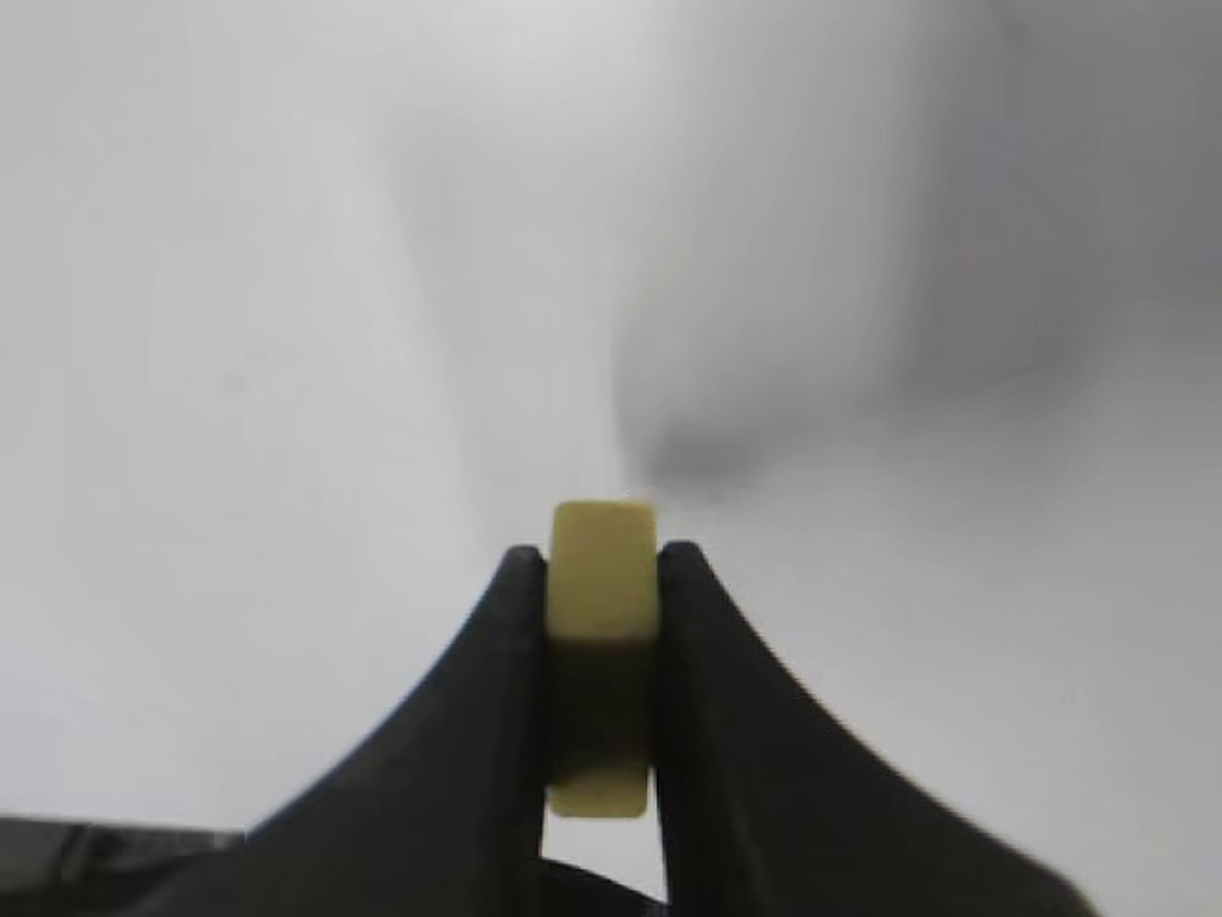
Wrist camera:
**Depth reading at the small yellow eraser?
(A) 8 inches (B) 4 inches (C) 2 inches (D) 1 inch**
B

